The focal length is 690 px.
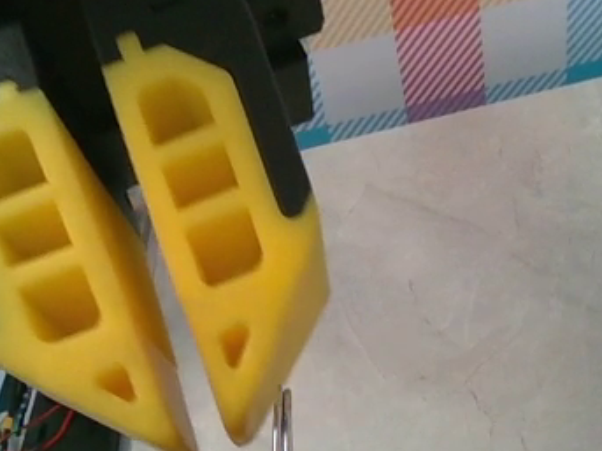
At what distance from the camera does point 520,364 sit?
1.461 ft

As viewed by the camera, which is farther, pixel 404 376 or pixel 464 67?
pixel 464 67

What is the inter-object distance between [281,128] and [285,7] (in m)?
0.051

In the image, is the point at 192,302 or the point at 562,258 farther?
the point at 562,258

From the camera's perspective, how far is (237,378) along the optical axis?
103mm

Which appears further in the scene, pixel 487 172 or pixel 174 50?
pixel 487 172

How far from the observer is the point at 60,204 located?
0.349 ft

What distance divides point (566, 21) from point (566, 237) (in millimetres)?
301

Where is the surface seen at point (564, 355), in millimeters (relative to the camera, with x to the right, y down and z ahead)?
(168, 83, 443)

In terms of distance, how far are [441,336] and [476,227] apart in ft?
0.391

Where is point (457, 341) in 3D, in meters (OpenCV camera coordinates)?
(0.106, 0.079, 0.472)

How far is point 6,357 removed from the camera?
103mm

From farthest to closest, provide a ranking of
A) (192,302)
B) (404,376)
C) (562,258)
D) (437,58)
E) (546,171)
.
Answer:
1. (437,58)
2. (546,171)
3. (562,258)
4. (404,376)
5. (192,302)

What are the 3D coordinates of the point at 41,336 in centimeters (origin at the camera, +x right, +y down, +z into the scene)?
(-4.0, 1.7, 10.5)

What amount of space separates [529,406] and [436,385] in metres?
0.058

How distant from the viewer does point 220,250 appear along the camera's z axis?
0.364ft

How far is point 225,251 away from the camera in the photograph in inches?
4.39

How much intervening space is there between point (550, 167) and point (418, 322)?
205 mm

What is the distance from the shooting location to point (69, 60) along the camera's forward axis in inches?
5.12

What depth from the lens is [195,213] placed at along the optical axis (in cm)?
10.8

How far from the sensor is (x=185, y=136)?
0.110 meters

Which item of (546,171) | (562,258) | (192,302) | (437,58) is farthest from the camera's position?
(437,58)

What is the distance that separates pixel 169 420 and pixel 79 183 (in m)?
0.040
